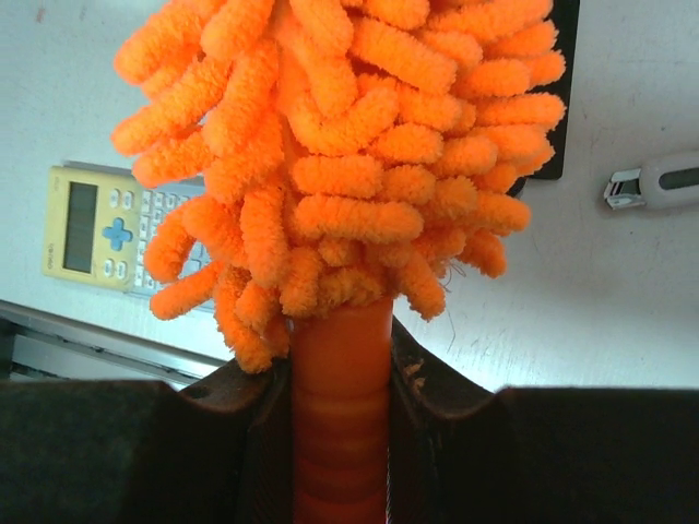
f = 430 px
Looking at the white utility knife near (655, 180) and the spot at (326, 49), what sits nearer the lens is the spot at (326, 49).
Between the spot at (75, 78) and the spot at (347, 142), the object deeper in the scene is the spot at (75, 78).
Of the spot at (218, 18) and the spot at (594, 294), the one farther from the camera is the spot at (594, 294).
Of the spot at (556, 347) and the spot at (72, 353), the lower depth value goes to the spot at (556, 347).
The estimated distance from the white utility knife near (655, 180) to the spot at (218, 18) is 24cm.
